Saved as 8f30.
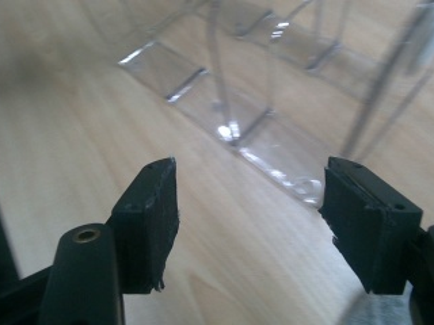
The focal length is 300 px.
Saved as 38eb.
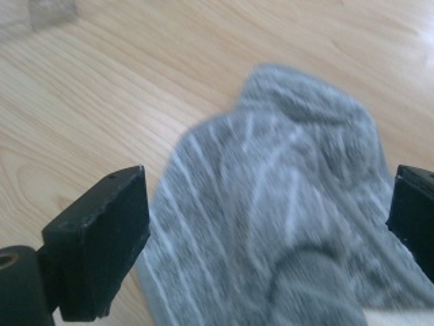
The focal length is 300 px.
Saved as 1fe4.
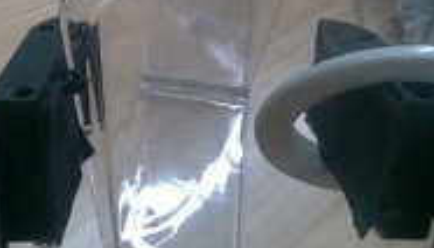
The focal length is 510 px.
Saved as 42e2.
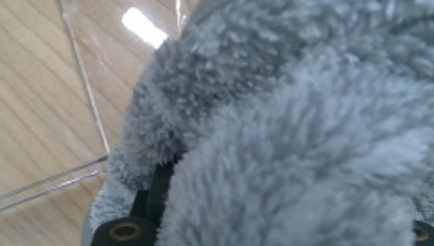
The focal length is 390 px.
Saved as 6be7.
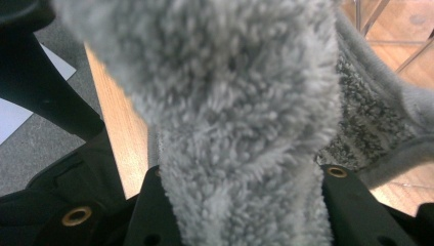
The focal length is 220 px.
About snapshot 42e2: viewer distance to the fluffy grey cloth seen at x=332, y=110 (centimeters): 6.4
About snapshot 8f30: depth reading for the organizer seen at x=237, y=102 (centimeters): 25.4
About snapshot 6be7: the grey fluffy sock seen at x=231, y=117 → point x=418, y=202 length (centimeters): 14.3
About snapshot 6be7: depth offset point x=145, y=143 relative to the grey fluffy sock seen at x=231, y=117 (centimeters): 11.4
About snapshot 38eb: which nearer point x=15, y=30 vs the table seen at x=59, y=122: table seen at x=59, y=122
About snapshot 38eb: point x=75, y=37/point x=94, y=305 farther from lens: point x=75, y=37
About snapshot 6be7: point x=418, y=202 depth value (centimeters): 12.9
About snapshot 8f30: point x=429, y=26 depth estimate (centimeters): 26.1
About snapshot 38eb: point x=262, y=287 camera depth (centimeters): 15.4
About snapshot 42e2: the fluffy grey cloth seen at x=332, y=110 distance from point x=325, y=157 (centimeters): 0.8
